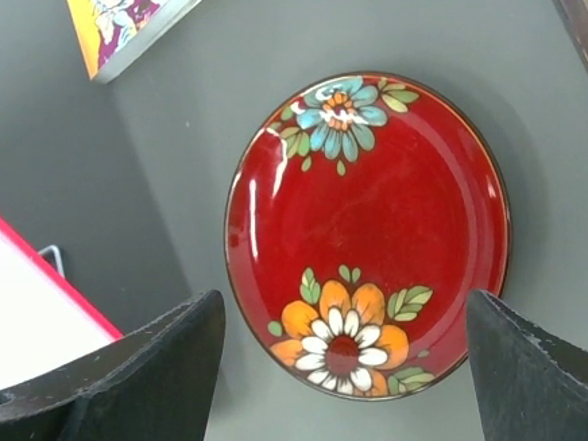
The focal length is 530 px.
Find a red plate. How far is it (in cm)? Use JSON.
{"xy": [368, 235], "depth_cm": 26.3}
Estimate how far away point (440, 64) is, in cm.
25.2
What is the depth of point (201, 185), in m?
0.33
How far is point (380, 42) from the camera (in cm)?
26.8
